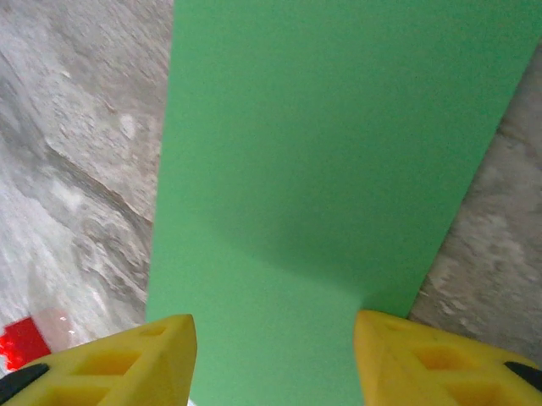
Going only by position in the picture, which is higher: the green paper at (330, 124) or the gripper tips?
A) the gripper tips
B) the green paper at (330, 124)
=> B) the green paper at (330, 124)
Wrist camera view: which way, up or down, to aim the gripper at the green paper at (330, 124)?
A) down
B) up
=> B) up
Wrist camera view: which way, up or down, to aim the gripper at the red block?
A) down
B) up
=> A) down
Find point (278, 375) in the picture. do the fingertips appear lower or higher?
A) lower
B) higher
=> B) higher
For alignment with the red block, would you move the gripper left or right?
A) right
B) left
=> B) left
